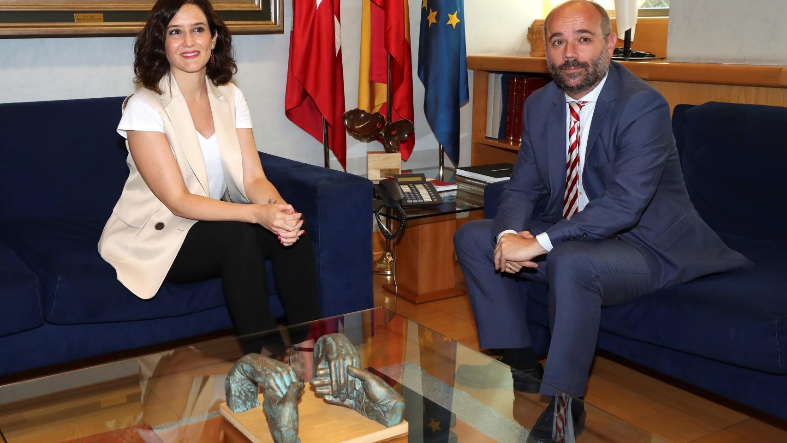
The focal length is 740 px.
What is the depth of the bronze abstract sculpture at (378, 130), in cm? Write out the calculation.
Edges: (342, 116), (413, 133)
Real size across the line of sight ~ 30.9 cm
Apparent size = sqrt((413 - 342)**2 + (133 - 116)**2) = 73 px
Depth = focal length * real size / apparent size = 740 * 30.9 / 73 = 313.2 cm
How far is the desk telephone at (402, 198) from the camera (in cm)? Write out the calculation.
Edges: (378, 228), (433, 185)
Real size across the line of sight ~ 26.9 cm
Apparent size = sqrt((433 - 378)**2 + (228 - 185)**2) = 70 px
Depth = focal length * real size / apparent size = 740 * 26.9 / 70 = 284.4 cm
